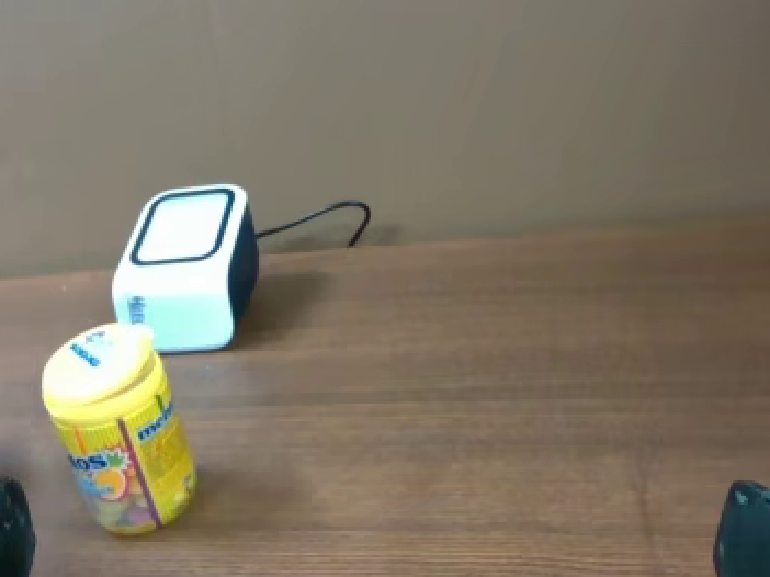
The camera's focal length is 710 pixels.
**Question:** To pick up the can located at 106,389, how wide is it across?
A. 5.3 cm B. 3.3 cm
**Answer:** A

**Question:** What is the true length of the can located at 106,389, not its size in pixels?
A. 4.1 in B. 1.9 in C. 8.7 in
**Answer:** A

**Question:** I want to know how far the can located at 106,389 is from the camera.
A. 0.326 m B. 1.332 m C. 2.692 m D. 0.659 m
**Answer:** A

